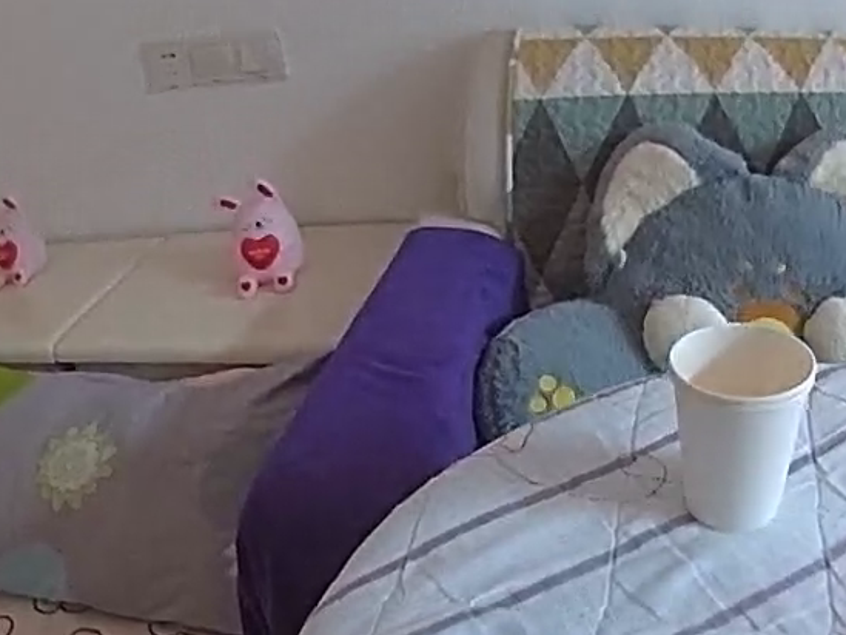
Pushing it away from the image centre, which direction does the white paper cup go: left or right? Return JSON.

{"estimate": "right"}

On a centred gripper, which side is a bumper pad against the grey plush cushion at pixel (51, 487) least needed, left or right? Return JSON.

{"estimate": "right"}

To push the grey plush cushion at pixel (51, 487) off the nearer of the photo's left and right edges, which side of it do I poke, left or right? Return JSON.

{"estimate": "right"}

